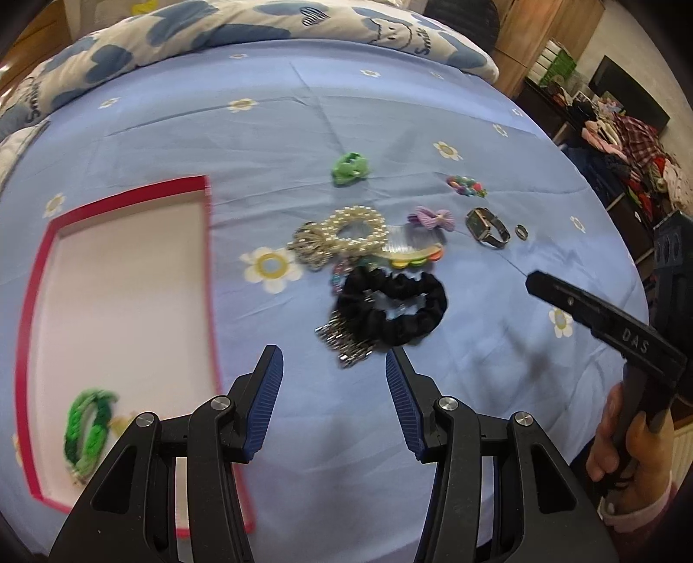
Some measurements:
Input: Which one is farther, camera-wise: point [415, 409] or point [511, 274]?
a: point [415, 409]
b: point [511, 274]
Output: b
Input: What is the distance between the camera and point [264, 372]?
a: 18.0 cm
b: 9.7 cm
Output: b
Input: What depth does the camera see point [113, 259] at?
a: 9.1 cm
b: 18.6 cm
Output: b
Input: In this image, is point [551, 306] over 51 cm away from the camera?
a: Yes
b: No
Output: b
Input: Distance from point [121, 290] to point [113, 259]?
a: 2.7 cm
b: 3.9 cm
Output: b
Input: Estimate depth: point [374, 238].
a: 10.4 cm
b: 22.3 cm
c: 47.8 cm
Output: b
